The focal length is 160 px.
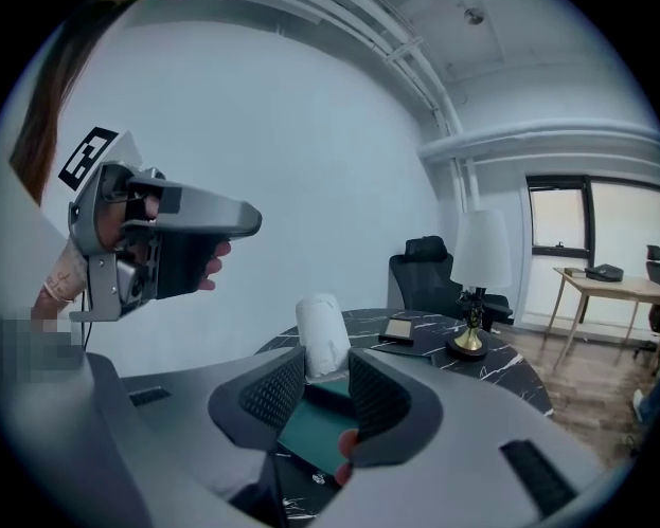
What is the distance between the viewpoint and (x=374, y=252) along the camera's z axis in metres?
1.08

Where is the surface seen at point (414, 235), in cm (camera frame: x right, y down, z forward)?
(84.0, -28.4, 146.1)

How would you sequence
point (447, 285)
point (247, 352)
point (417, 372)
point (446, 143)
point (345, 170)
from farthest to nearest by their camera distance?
point (446, 143) → point (447, 285) → point (345, 170) → point (247, 352) → point (417, 372)

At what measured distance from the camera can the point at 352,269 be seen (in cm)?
95.6

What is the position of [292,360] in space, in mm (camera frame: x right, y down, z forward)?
(-22, 58, 86)

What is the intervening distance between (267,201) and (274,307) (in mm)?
464

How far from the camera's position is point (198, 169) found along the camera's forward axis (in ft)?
1.47

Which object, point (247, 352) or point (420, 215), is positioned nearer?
point (247, 352)

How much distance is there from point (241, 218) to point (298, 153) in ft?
2.54

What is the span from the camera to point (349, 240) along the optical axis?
0.92 metres

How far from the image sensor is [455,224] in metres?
1.74

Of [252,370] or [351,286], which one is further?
[351,286]

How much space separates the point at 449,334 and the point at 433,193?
203.8 cm

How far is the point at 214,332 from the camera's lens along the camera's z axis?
1.686 feet

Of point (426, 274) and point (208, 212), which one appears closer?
point (208, 212)

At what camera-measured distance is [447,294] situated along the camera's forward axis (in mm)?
1046

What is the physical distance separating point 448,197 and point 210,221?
249.3 centimetres

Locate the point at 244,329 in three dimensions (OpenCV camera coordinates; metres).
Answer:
(-0.357, 0.274, 0.588)

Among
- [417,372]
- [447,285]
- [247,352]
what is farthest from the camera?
[447,285]

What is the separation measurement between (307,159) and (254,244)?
0.51 m

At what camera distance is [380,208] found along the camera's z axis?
1.10 m

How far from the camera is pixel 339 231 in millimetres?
876

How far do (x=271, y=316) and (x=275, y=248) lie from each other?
0.31 metres
